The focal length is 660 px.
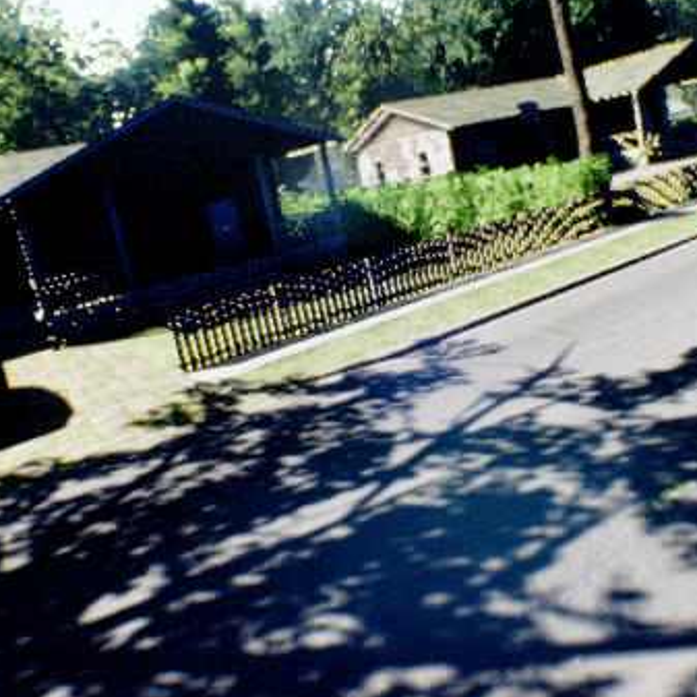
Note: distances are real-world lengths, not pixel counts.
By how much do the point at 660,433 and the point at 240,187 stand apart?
22.5 metres

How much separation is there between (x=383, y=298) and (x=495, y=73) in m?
48.1

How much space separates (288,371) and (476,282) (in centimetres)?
616

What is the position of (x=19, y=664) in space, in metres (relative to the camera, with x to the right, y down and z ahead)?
(-2.76, 2.62, 6.11)

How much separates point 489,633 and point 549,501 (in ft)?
5.95

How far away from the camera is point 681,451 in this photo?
6.85 m

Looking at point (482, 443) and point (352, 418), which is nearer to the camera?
point (482, 443)

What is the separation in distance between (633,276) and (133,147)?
14.9 metres

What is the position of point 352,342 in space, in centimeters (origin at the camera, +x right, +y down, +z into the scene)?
(11, -20, 1338)

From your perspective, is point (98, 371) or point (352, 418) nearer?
point (352, 418)

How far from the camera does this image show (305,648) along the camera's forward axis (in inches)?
215

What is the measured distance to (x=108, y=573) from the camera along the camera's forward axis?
718 centimetres

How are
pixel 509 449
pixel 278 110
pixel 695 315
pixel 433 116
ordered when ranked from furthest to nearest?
pixel 278 110, pixel 433 116, pixel 695 315, pixel 509 449

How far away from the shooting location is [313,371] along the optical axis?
1207 cm

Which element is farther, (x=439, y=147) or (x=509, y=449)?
(x=439, y=147)

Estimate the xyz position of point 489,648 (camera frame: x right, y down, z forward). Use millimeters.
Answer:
(1024, 2113, 4991)

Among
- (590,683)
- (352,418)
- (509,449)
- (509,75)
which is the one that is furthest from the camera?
(509,75)

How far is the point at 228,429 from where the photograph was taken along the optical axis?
34.2ft

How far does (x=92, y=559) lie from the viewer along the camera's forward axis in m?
7.54

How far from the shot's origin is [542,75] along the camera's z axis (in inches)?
2333

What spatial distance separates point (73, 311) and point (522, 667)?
18.0 meters

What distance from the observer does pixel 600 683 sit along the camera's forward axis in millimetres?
4477

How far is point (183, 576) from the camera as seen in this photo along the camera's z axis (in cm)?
682
